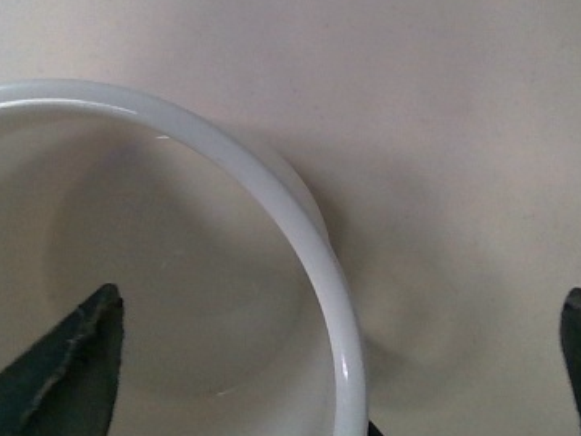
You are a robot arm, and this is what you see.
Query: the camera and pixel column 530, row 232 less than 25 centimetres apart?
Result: Yes.
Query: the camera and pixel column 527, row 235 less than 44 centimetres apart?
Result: Yes.
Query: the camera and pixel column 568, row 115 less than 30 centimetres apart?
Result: Yes.
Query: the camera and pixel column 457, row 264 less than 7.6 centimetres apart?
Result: No.
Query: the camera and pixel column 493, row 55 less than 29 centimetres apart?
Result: Yes.
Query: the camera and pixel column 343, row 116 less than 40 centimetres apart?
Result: Yes.
